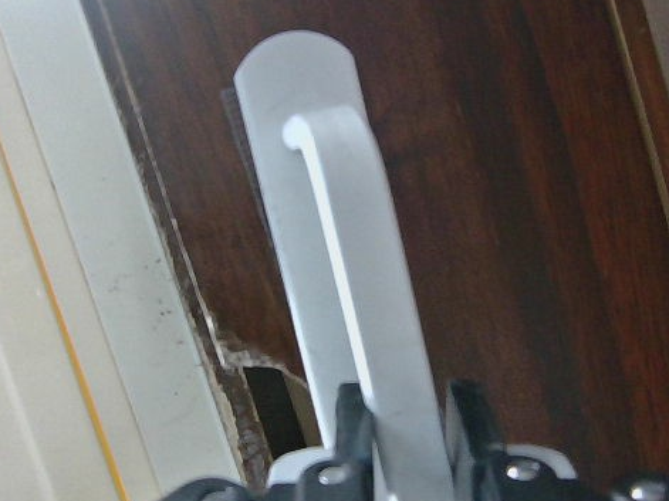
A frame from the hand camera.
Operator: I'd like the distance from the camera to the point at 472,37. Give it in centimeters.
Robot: Looks like 24.7cm.
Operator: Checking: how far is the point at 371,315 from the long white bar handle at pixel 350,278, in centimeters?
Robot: Around 0.9cm.
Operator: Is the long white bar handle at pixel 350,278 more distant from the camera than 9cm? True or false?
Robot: true
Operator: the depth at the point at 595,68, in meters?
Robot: 0.256m, roughly.
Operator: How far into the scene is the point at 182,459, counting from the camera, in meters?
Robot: 0.238m, roughly.
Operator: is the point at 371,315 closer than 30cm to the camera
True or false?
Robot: true
